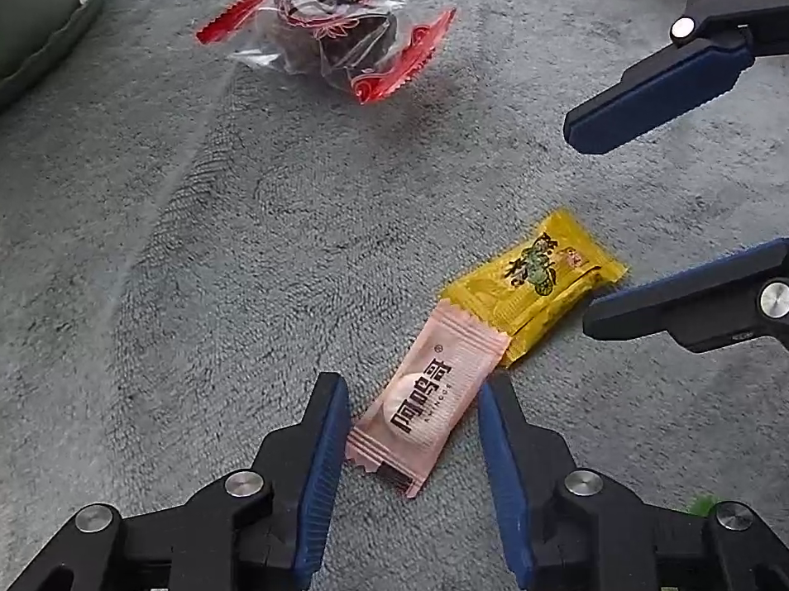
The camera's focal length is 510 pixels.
Measured across, the pink snack packet at (398, 440) comes to two centimetres.
Based on the photo, the length of the pink snack packet at (398, 440) is estimated at five centimetres.
Of the pink snack packet at (398, 440) and the grey fleece blanket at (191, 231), the shallower in depth is the pink snack packet.
In the real scene, the grey fleece blanket at (191, 231) and the pink snack packet at (398, 440) are separated by nine centimetres, point to point.
The depth at the yellow packet at (527, 287) is thirteen centimetres.
